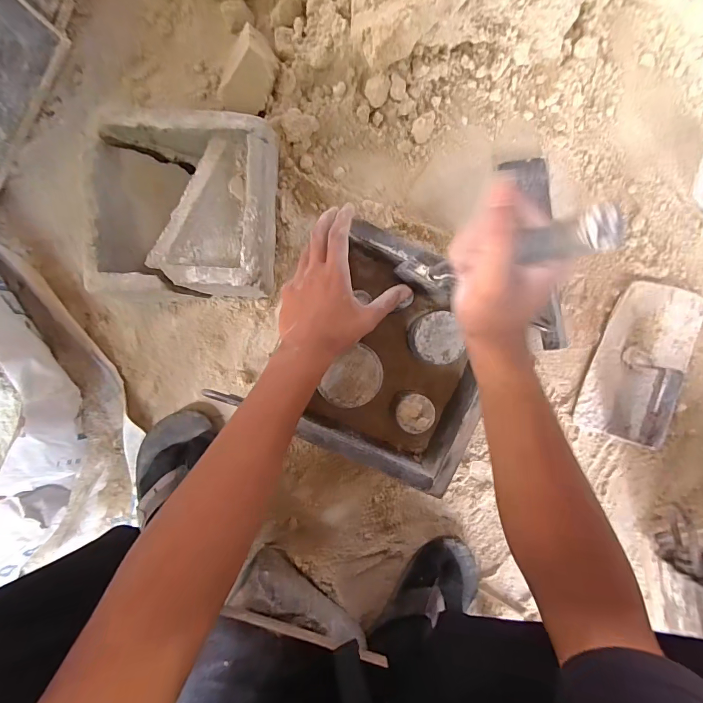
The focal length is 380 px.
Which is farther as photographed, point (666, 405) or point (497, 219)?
point (666, 405)

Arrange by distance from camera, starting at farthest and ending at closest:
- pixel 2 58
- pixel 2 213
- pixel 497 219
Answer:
pixel 2 213 → pixel 2 58 → pixel 497 219

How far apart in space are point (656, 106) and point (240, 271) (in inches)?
24.15

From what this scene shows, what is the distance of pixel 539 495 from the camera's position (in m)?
0.298

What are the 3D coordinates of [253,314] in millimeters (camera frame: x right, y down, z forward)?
(-136, -51, 520)

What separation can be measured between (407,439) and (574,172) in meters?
0.436

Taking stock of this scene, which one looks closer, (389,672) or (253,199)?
(253,199)

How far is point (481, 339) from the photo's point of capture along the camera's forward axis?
0.894 ft

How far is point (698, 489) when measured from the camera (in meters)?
0.574

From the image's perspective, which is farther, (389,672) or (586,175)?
(586,175)

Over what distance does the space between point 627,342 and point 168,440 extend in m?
0.661

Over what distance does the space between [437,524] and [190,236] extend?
0.515 m

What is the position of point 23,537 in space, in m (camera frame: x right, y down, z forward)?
(-0.388, 0.220, 0.442)

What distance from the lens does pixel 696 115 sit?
536 mm

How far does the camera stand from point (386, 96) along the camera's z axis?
49.0cm

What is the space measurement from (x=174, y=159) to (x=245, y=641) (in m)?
0.585

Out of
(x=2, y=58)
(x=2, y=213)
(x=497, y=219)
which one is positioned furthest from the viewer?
(x=2, y=213)

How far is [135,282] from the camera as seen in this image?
0.425 m

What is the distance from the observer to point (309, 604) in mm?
513

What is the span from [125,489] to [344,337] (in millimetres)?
426

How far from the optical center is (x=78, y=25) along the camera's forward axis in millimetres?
497

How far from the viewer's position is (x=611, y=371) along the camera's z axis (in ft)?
1.792

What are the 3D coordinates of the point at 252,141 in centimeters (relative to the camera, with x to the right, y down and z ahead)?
(-11.0, -23.2, 42.0)
